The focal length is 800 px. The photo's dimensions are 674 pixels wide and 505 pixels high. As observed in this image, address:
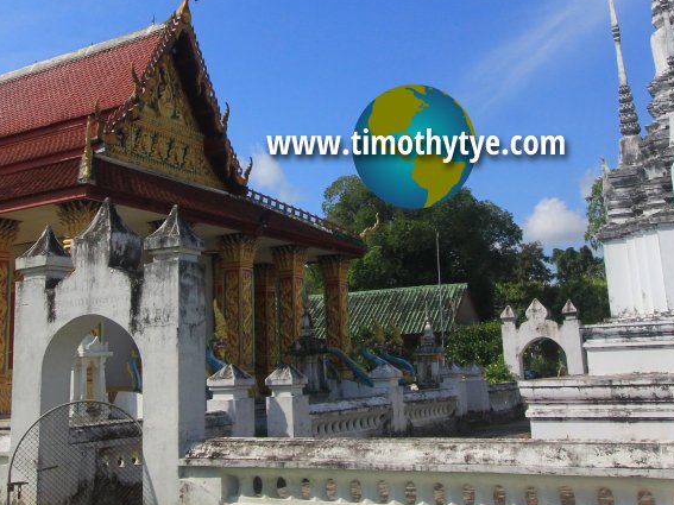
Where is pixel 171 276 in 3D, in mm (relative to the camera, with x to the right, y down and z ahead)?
(-1283, 178, 6158)

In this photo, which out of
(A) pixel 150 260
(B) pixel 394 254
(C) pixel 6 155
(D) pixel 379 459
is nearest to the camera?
(D) pixel 379 459

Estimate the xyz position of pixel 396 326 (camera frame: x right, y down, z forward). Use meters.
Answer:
(2.31, 2.86, 32.17)

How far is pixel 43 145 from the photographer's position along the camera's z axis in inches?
584

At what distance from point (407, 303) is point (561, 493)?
29.1m

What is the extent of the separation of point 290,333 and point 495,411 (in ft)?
16.7

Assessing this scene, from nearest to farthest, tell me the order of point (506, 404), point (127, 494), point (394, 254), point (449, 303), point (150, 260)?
1. point (150, 260)
2. point (127, 494)
3. point (506, 404)
4. point (449, 303)
5. point (394, 254)

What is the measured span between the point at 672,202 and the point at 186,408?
25.7 feet

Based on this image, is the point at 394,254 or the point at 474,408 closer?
the point at 474,408

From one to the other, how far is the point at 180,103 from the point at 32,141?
9.79 ft

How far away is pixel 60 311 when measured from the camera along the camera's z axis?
6.72 meters

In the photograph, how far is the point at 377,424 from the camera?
1336 cm

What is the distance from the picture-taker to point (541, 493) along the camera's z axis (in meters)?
4.84

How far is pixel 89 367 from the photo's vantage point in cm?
1078

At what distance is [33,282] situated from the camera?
271 inches

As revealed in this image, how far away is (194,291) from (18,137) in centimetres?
1112

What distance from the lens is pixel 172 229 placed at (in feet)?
20.5

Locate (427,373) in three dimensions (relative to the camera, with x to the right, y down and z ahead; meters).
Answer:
(1.97, 2.64, 18.10)

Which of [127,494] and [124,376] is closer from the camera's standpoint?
[127,494]

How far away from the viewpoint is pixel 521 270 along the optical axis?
4286cm

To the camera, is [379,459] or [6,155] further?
[6,155]

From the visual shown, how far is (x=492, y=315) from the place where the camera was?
40500 mm

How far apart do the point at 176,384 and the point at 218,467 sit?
68 centimetres
